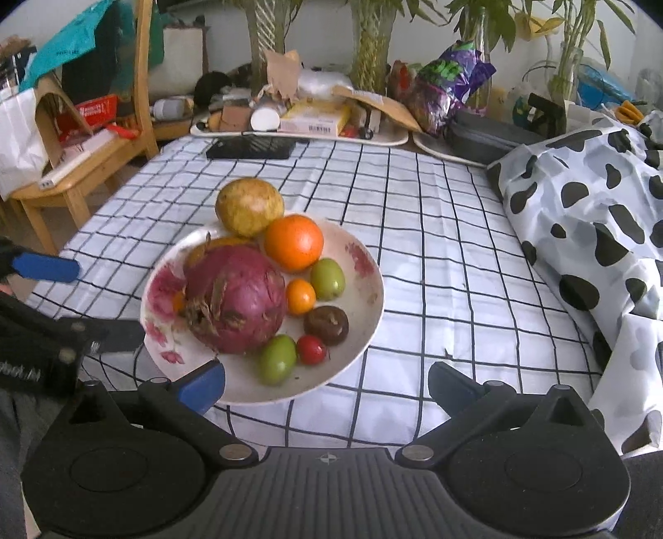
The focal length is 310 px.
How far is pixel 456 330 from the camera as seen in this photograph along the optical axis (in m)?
0.253

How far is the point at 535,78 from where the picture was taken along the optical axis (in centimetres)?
71.3

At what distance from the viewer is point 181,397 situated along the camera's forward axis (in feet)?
0.291

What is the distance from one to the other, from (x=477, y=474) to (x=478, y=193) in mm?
448

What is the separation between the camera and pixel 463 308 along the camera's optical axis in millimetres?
269

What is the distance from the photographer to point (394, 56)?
0.843 m

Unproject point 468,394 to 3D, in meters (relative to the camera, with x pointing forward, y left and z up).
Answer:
(0.096, -0.049, -0.037)

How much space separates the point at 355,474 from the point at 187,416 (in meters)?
0.044

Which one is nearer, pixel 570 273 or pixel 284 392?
pixel 284 392

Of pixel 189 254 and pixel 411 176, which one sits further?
pixel 411 176

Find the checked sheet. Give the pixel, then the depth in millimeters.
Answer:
(435,232), 339 millimeters

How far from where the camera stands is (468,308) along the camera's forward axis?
269 mm

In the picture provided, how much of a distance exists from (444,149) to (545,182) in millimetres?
201

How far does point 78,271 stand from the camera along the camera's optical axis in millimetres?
180

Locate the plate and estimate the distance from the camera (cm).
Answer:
[364,314], 24.0 cm

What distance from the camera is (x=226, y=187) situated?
25.3 cm

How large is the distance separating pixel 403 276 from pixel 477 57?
18.06 inches

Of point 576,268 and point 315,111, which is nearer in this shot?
point 576,268

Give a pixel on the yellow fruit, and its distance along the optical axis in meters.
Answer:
(250, 206), 0.250 meters

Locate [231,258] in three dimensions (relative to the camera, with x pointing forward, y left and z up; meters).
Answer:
(0.192, 0.062, 0.019)
